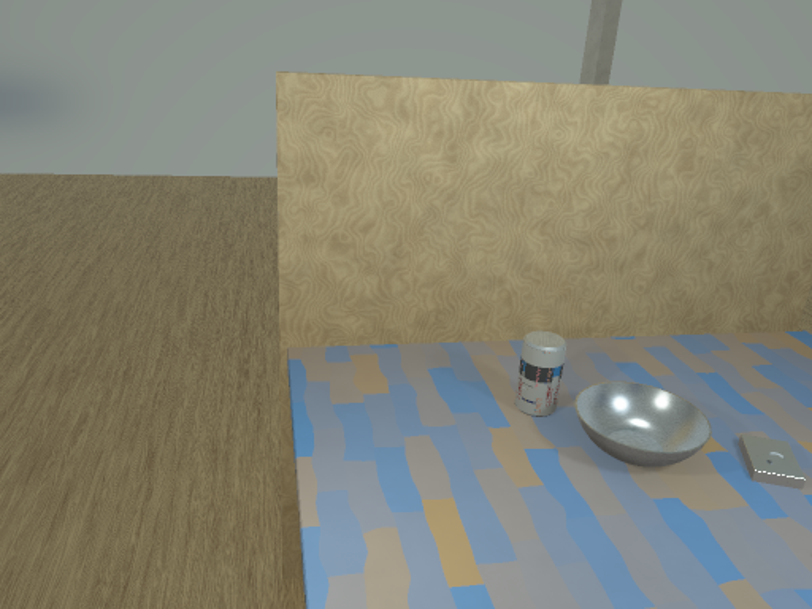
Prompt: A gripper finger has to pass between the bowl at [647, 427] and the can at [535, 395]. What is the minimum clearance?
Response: 3.7 centimeters.

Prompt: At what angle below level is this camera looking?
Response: 23°.

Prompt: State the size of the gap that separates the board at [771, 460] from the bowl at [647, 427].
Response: 7.2 centimeters.

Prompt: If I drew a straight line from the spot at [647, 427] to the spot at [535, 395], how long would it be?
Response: 17.8 centimeters.

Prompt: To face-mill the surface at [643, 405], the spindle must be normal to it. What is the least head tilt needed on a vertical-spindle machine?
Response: 53°.

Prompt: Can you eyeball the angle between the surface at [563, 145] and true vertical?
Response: 0°.

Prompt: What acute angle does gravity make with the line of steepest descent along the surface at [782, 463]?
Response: 85°.

